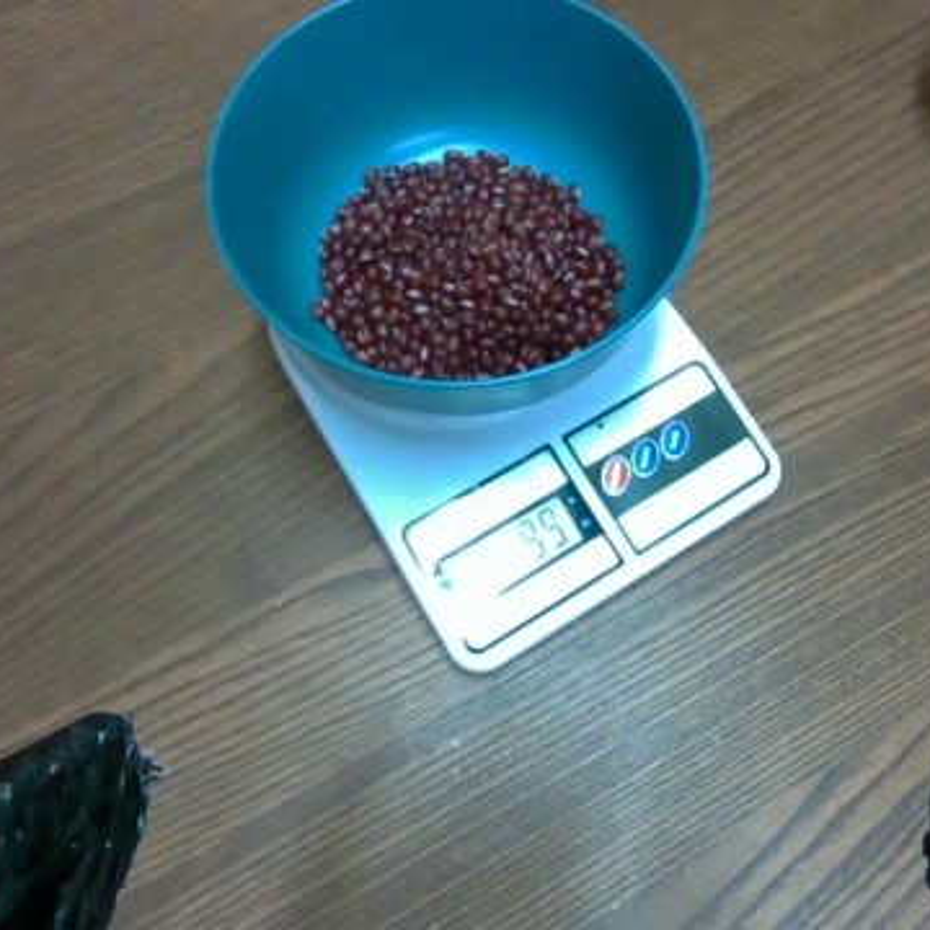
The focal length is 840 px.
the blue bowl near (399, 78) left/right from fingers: Left: 0.062 meters.
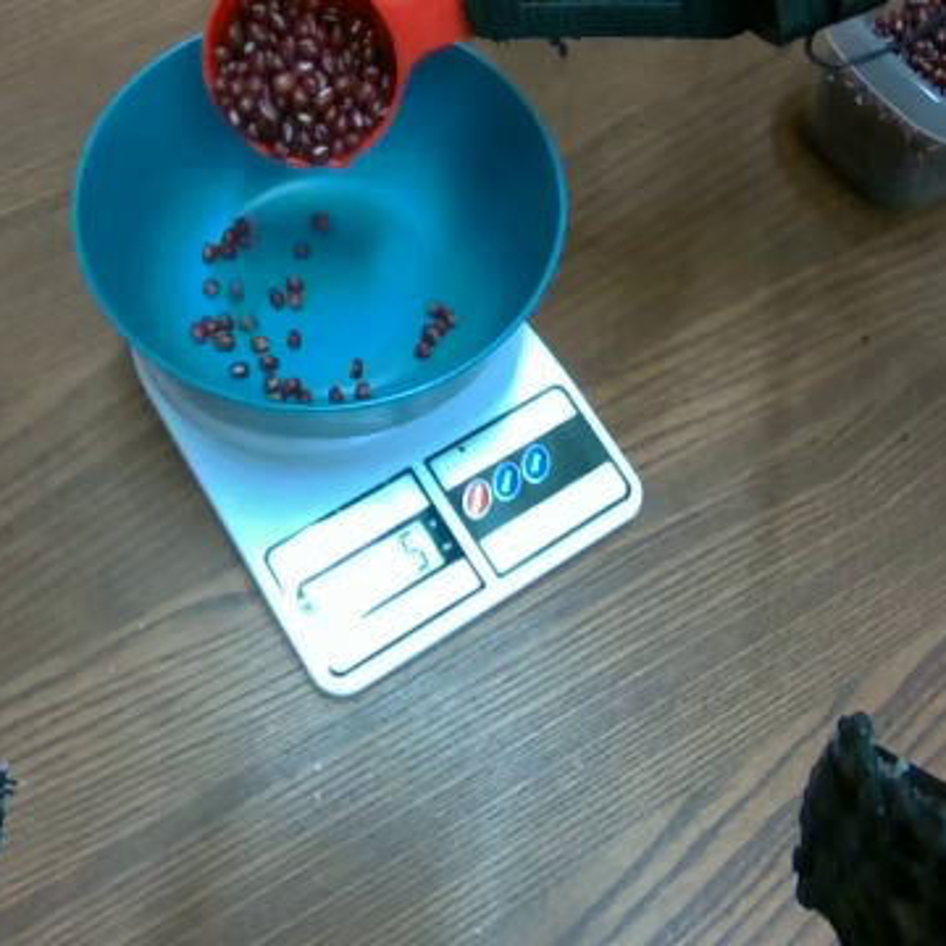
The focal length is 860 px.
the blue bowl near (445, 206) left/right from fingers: Right: 0.012 meters.
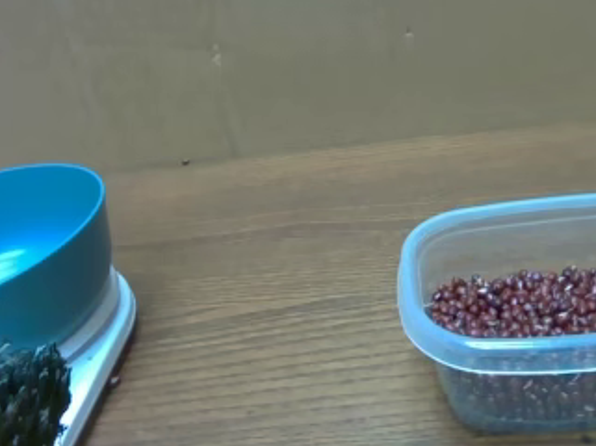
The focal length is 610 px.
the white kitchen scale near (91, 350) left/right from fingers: Left: 0.164 meters.
